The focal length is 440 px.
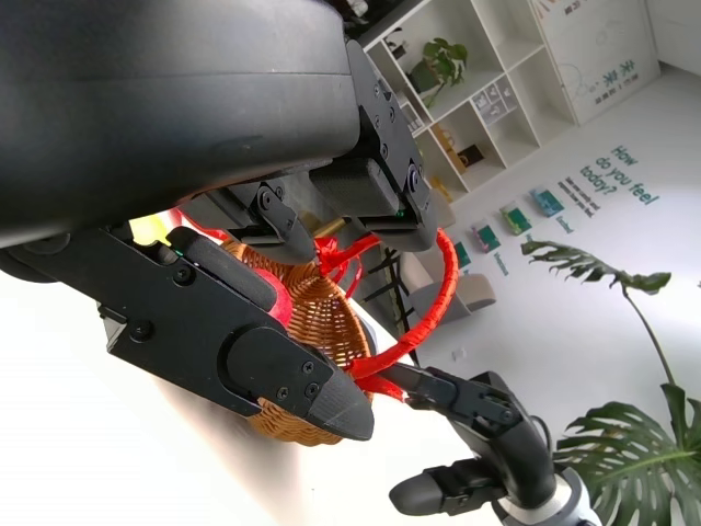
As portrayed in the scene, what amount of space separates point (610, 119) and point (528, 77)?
0.755 meters

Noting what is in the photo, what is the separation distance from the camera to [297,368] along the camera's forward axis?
10.8cm

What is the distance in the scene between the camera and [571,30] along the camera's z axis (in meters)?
3.238

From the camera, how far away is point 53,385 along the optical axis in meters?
0.257

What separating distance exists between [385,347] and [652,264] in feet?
8.768

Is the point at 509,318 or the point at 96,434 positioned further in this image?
the point at 509,318

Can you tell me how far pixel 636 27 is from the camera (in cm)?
327.2

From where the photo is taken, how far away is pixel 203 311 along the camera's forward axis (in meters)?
0.092

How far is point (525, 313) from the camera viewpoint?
305.6 centimetres

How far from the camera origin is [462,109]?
383.8 centimetres

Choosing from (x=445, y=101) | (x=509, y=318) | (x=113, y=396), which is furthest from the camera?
(x=445, y=101)

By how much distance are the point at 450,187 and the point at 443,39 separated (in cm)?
133.4

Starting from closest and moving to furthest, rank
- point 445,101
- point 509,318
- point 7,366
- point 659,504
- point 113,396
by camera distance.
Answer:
1. point 7,366
2. point 113,396
3. point 659,504
4. point 509,318
5. point 445,101

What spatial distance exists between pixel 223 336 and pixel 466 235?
386.5cm

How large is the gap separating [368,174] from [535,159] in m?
4.121

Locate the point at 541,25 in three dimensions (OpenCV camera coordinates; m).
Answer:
(1.377, -1.766, 3.197)

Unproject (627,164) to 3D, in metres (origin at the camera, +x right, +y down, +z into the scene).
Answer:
(2.013, -0.731, 3.201)

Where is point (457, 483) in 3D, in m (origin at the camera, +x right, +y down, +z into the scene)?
(0.066, 0.146, 0.284)

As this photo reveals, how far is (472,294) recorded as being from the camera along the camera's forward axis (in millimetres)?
3039

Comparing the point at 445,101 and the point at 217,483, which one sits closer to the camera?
the point at 217,483

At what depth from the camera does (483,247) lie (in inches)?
142.90

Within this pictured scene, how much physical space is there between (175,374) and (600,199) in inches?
142.55

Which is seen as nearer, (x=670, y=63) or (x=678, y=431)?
(x=678, y=431)
